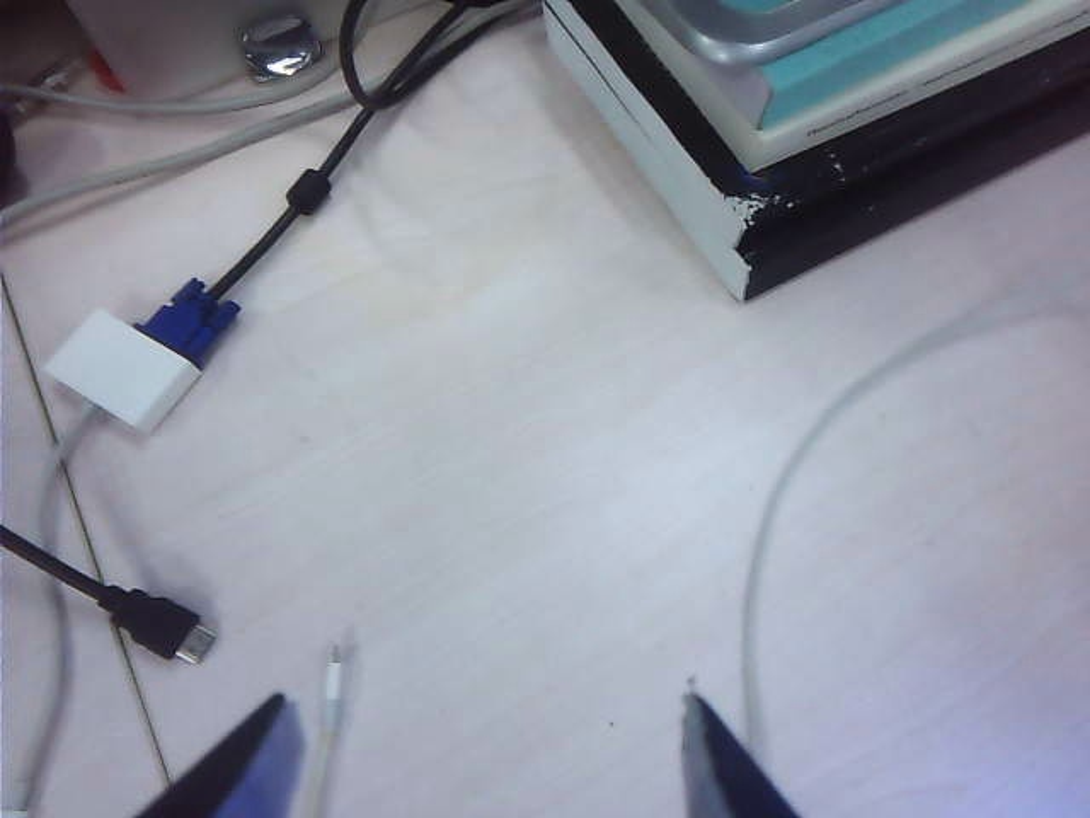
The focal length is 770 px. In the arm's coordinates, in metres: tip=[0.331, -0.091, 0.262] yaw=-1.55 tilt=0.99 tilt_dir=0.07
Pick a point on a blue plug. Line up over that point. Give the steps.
Blue plug: pixel (191, 322)
Where the gripper would land: (567, 790)
Offset right in the image ≈ -0.183 m
Offset up in the image ≈ 0.196 m
Image right, in the arm's axes = (cos(yaw), sin(yaw)) = (cos(-1.55), sin(-1.55)) = (0.021, -1.000)
Image up, in the arm's axes = (-sin(yaw), cos(yaw)) = (1.000, 0.021)
Move = offset right × image right + offset up × image up = -0.183 × (0.021, -1.000) + 0.196 × (1.000, 0.021) = (0.192, 0.187) m
Target = tip + move = (0.331, -0.091) + (0.192, 0.187) = (0.523, 0.096) m
Length of the move = √(0.192² + 0.187²) = 0.268 m
Lined up before moving (within 0.02 m)? 0.268 ≥ 0.02, so no
